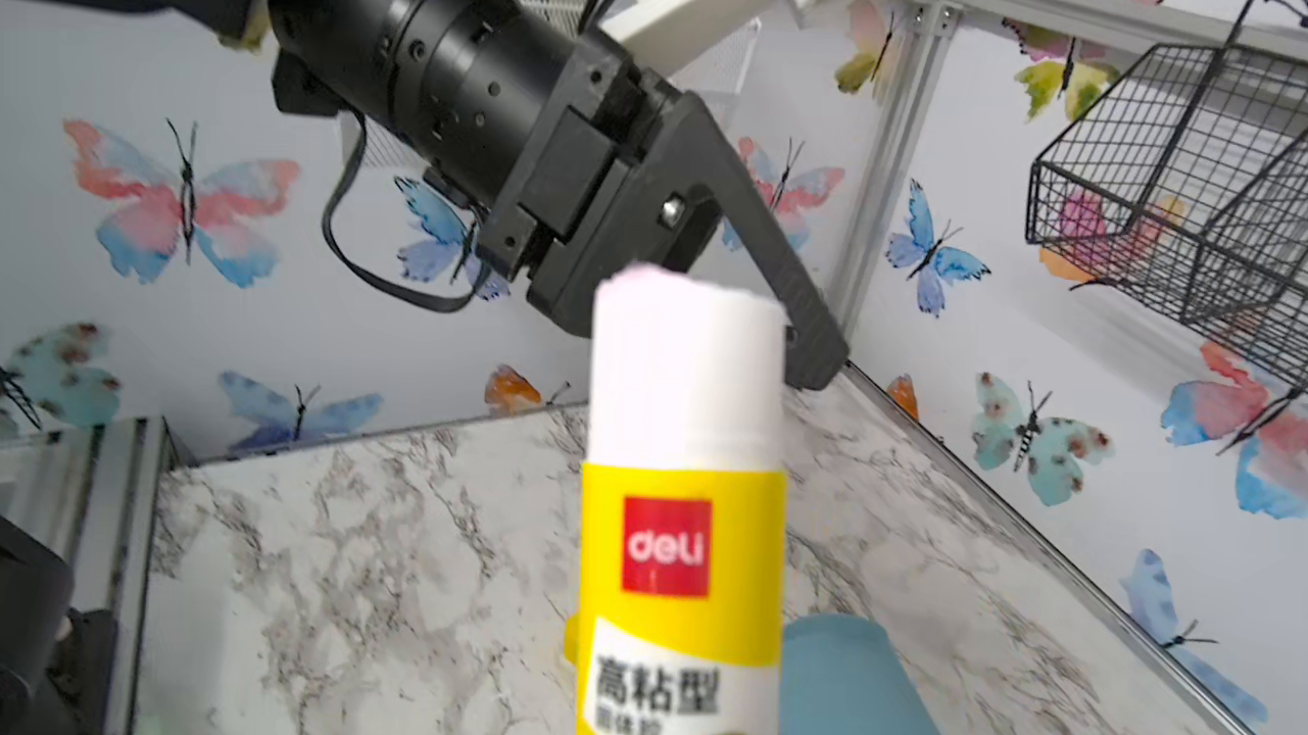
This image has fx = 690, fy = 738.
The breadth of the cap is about 2.0 cm.
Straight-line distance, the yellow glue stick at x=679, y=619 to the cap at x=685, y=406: 1.9 cm.
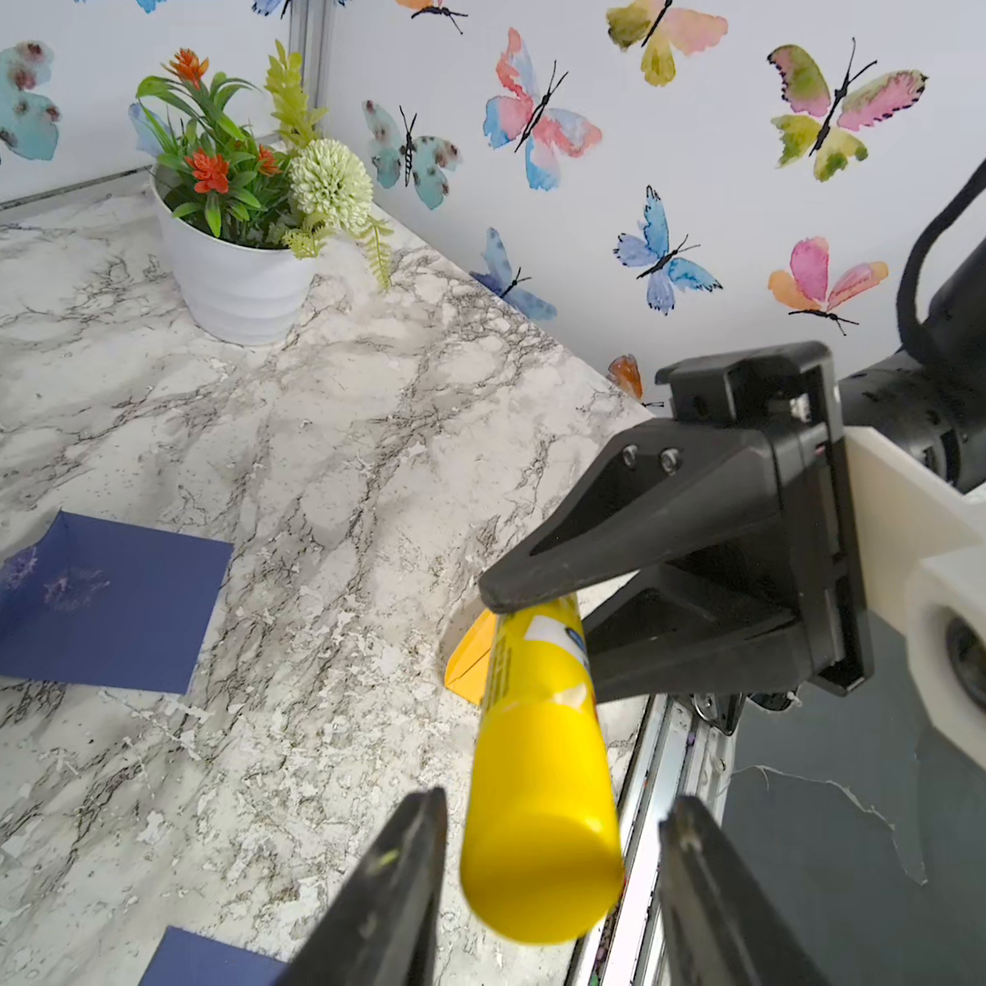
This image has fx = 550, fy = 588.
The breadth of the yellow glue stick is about 2.4 cm.
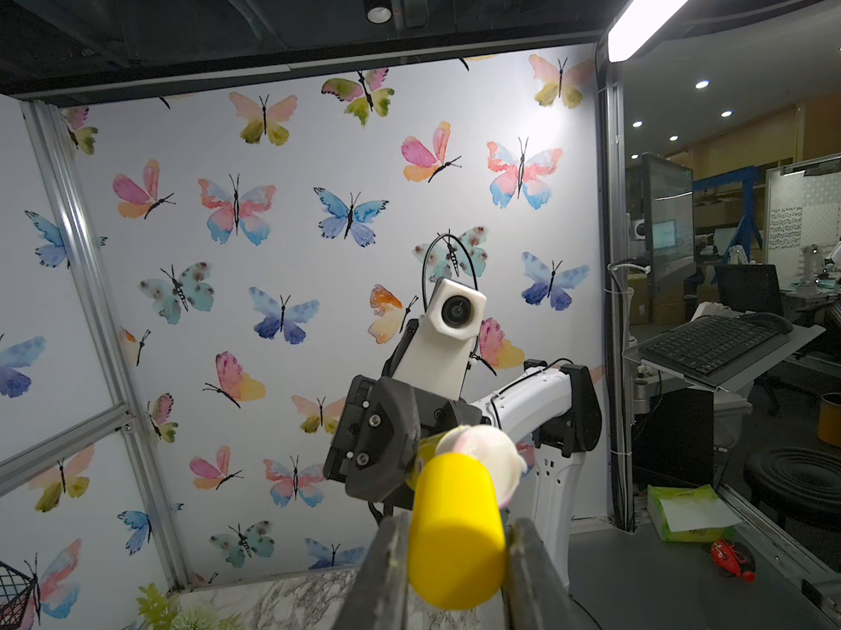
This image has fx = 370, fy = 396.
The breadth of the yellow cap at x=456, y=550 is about 2.2 cm.
